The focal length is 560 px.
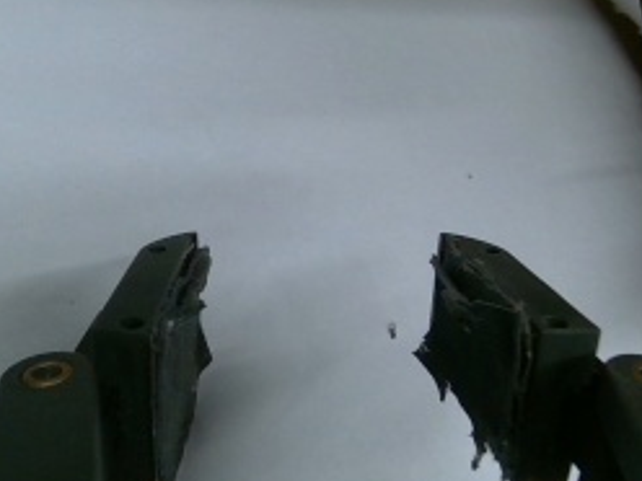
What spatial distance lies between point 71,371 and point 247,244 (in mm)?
83

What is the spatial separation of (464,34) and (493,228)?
0.096m

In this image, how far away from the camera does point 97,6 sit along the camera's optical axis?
0.161 metres

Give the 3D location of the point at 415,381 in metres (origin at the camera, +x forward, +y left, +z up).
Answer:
(0.152, -0.025, -0.038)

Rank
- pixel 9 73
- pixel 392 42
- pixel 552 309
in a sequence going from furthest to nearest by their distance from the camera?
pixel 392 42 > pixel 9 73 > pixel 552 309

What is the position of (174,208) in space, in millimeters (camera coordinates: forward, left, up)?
(143, 38, 8)

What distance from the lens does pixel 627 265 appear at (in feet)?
0.735

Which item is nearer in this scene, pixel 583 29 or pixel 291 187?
pixel 291 187

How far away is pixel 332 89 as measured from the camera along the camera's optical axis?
0.628ft

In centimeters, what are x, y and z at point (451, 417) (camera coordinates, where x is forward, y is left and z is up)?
(15.2, -3.4, -4.7)

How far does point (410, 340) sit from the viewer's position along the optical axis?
0.520 ft

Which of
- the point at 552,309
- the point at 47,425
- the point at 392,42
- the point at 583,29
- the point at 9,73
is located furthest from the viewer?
the point at 583,29

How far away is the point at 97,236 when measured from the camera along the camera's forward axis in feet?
0.426

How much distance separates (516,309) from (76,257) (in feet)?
0.311

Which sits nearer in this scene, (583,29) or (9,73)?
(9,73)

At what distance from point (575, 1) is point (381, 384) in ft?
0.853

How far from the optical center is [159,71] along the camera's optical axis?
6.33 inches

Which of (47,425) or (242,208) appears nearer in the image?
(47,425)

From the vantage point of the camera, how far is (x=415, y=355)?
0.507 feet

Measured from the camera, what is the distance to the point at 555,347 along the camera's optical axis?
7.6 cm

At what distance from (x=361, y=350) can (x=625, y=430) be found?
86 millimetres

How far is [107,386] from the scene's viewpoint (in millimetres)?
71
